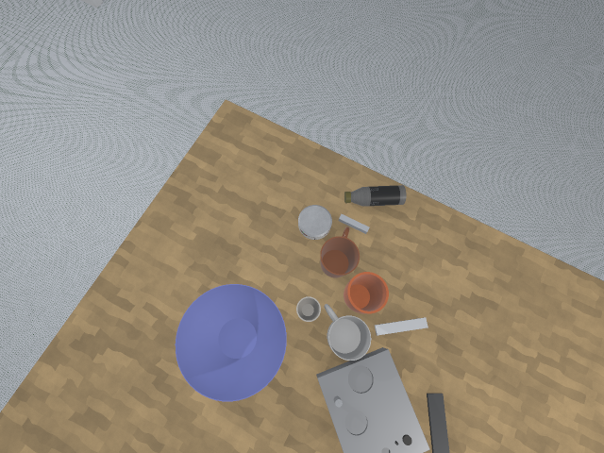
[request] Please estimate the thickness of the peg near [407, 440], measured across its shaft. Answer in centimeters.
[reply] 1.8 cm
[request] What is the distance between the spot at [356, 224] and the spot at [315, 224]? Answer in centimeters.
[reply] 10.6 cm
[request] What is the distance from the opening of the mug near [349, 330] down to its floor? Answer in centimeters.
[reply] 8.3 cm
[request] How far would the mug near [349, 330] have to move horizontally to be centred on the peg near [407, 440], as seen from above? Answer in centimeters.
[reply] 22.8 cm
